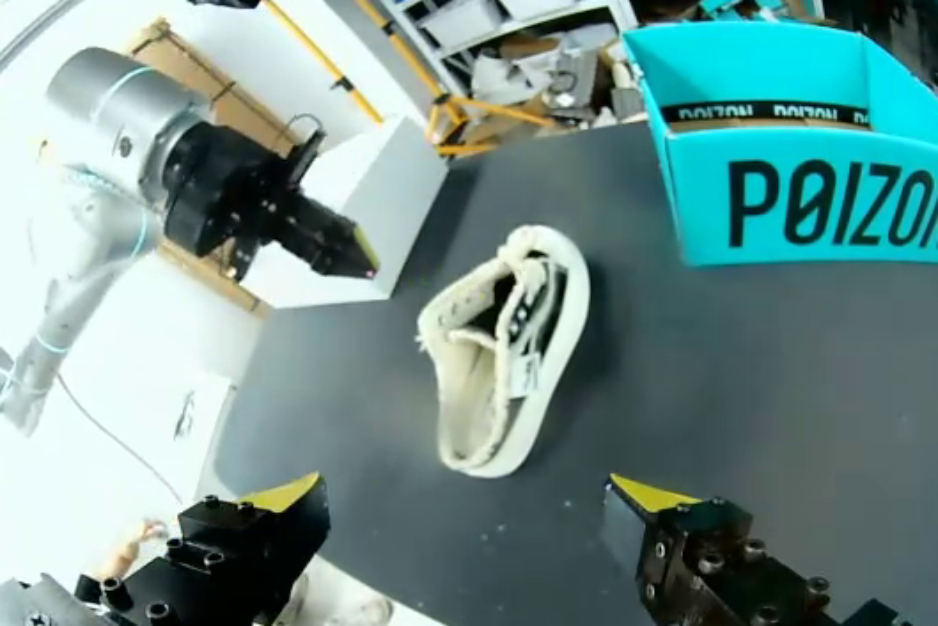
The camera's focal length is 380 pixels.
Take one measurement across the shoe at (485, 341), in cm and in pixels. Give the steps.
True span ≈ 13.6 cm
Edge pixels: (420, 313), (560, 374)
Span in the image = √((560 - 420)² + (374 - 313)²) = 153 px
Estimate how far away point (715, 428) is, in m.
0.251
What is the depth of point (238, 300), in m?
1.306
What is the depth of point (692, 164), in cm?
22.0
